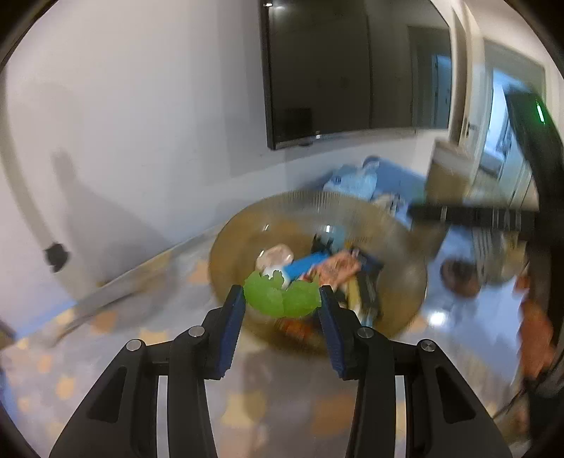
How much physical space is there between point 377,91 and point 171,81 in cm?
36.8

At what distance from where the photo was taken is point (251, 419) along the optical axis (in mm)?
160

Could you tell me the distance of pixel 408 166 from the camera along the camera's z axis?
828 mm

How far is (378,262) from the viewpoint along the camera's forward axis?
0.985 feet

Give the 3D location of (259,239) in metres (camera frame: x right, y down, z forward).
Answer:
(-0.029, 0.006, 0.319)

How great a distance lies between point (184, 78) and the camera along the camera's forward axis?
0.233 m

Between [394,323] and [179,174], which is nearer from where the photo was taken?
[394,323]

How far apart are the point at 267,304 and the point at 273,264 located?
19.4cm

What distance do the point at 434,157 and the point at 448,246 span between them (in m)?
0.208

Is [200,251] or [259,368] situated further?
[200,251]

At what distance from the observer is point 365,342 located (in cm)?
6.8

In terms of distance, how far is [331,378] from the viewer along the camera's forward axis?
0.636 ft

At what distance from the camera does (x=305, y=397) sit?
17.9cm

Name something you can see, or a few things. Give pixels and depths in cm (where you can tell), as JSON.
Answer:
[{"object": "flat light-green toy", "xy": [278, 298], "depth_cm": 11.3}, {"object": "amber ribbed glass bowl", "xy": [246, 225]}]

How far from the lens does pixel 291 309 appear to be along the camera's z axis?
0.361 feet

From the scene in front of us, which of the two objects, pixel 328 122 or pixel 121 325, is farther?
pixel 328 122

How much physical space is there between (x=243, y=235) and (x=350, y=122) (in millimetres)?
264

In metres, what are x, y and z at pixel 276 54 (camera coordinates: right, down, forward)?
(-0.003, -0.225, 0.200)
